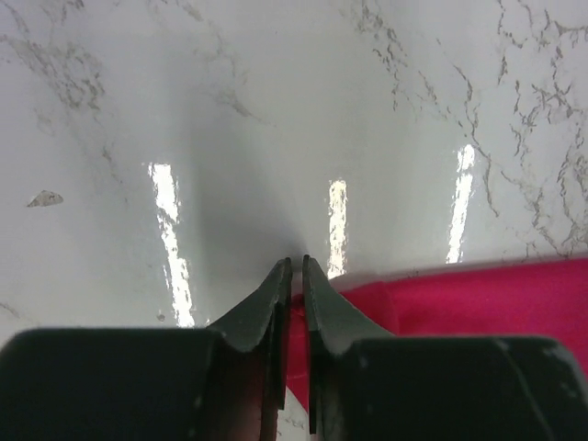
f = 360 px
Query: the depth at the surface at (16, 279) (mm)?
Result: That's 134 mm.
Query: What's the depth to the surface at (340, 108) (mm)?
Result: I'd say 136 mm.
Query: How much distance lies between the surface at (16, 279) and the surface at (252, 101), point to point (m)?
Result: Looks like 0.111 m.
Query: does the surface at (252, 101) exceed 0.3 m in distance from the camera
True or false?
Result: False.
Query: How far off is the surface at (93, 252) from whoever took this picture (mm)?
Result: About 136 mm.
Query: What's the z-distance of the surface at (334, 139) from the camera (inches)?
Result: 5.5 in or so.
